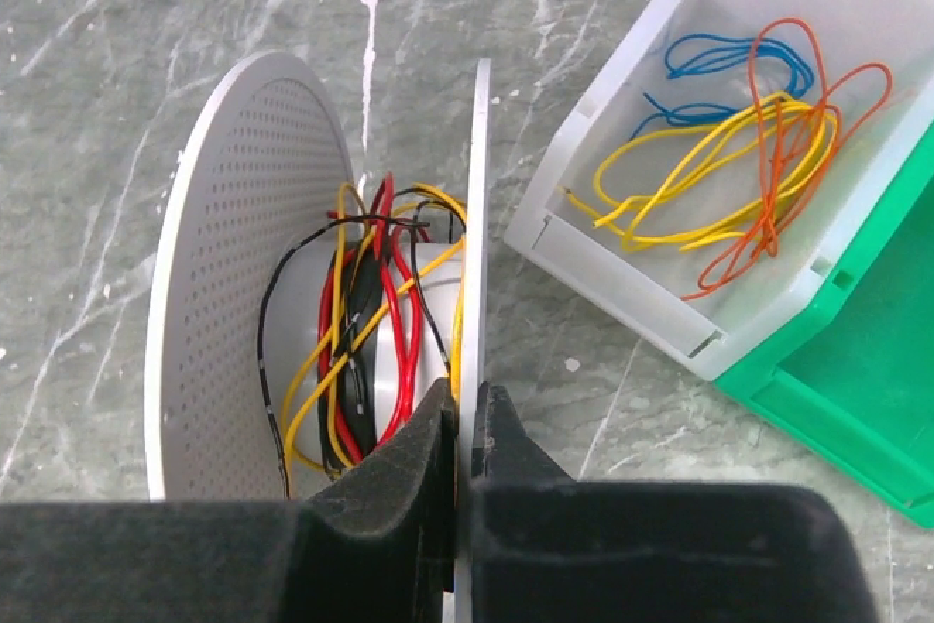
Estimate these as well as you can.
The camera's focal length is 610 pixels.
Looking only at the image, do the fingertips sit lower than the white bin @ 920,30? yes
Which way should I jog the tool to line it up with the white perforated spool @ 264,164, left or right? left
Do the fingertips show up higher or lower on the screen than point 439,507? higher
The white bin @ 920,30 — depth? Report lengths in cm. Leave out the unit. 25.5
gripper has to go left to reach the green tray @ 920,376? no
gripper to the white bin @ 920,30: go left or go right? right
